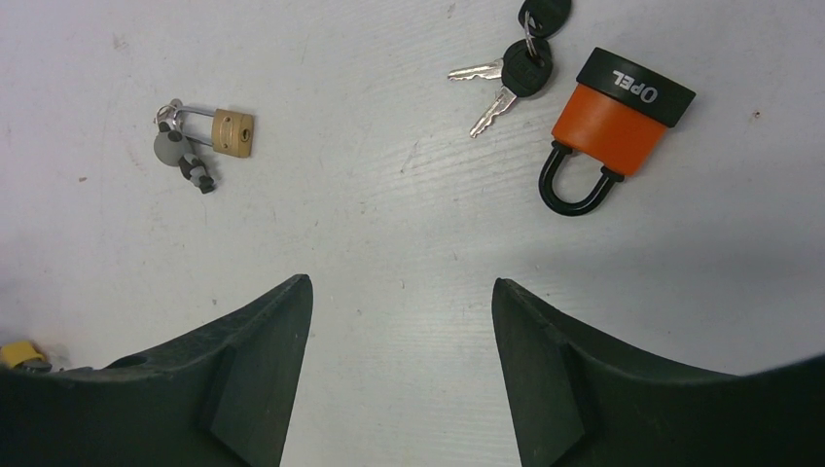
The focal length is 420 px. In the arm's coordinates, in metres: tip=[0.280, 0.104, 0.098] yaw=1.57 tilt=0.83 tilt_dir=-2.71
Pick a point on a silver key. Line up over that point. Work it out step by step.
Silver key: at (488, 70)
Spot straight below the gripper: (476, 243)
Gap right in the image ≈ 0.006 m
Gap up in the image ≈ 0.092 m
Image right, in the arm's axes = (cos(yaw), sin(yaw)) = (cos(1.57), sin(1.57)) = (0.001, 1.000)
Image up, in the arm's axes = (-sin(yaw), cos(yaw)) = (-1.000, 0.001)
Move = gap right * image right + gap up * image up = 0.006 * (0.001, 1.000) + 0.092 * (-1.000, 0.001) = (-0.092, 0.006) m
Target = tip + move = (0.280, 0.104) + (-0.092, 0.006) = (0.188, 0.110) m
Length of the move = sqrt((-0.092)^2 + 0.006^2) = 0.092 m
Lined up already (within 0.02 m)? 0.092 >= 0.02, so no
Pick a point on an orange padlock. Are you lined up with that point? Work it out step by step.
Orange padlock: at (628, 102)
Spot straight below the gripper: (476, 243)
Gap right in the image ≈ 0.072 m
Gap up in the image ≈ 0.068 m
Image right, in the arm's axes = (cos(yaw), sin(yaw)) = (cos(1.57), sin(1.57)) = (0.001, 1.000)
Image up, in the arm's axes = (-sin(yaw), cos(yaw)) = (-1.000, 0.001)
Move = gap right * image right + gap up * image up = 0.072 * (0.001, 1.000) + 0.068 * (-1.000, 0.001) = (-0.068, 0.072) m
Target = tip + move = (0.280, 0.104) + (-0.068, 0.072) = (0.212, 0.176) m
Length of the move = sqrt((-0.068)^2 + 0.072^2) = 0.099 m
Lined up (within 0.02 m)? 0.099 >= 0.02, so no
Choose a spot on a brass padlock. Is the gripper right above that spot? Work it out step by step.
Brass padlock: at (233, 124)
Spot straight below the gripper: (476, 243)
Gap right in the image ≈ -0.165 m
Gap up in the image ≈ 0.072 m
Image right, in the arm's axes = (cos(yaw), sin(yaw)) = (cos(1.57), sin(1.57)) = (0.001, 1.000)
Image up, in the arm's axes = (-sin(yaw), cos(yaw)) = (-1.000, 0.001)
Move = gap right * image right + gap up * image up = -0.165 * (0.001, 1.000) + 0.072 * (-1.000, 0.001) = (-0.072, -0.165) m
Target = tip + move = (0.280, 0.104) + (-0.072, -0.165) = (0.208, -0.061) m
Length of the move = sqrt((-0.072)^2 + (-0.165)^2) = 0.180 m
Lined up (within 0.02 m)? 0.180 >= 0.02, so no
